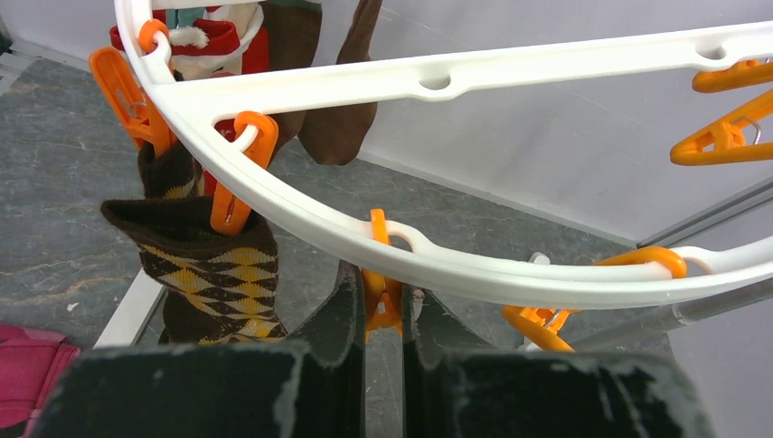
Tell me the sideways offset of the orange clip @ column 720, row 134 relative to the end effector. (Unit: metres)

Right: 0.165 m

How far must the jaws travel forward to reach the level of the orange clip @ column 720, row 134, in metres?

0.074 m

